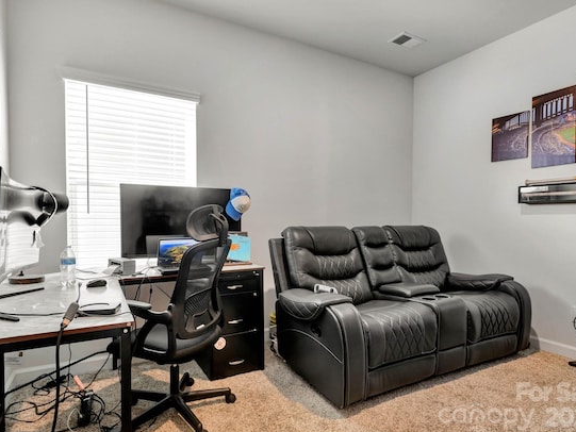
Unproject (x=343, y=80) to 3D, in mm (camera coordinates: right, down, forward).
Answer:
(598, -1468, 3624)

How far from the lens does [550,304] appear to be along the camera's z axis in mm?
2862

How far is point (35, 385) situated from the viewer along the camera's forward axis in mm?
2173

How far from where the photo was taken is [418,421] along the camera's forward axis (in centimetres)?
183

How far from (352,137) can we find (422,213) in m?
1.26

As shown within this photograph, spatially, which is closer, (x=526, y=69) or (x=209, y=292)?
(x=209, y=292)

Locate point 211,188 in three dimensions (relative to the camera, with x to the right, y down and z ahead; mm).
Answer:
(-587, -207, 2545)

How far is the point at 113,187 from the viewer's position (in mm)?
2541

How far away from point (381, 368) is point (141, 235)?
1.78 m

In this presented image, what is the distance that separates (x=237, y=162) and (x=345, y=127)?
4.41 feet

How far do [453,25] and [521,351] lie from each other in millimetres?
2906

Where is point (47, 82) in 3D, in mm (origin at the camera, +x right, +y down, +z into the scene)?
(-1670, -927, 2307)

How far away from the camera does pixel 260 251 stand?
311cm

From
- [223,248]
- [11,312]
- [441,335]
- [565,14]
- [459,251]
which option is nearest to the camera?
[11,312]

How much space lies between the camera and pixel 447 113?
3735 millimetres

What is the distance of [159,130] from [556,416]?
3275 millimetres

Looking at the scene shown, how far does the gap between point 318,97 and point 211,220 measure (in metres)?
2.23

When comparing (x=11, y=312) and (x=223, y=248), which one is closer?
(x=11, y=312)

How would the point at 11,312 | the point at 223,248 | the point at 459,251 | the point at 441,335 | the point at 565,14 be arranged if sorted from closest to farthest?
the point at 11,312
the point at 223,248
the point at 441,335
the point at 565,14
the point at 459,251

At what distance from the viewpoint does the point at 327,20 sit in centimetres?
297

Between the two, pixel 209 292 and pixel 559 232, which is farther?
pixel 559 232

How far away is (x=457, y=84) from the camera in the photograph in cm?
364

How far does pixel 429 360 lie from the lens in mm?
2199
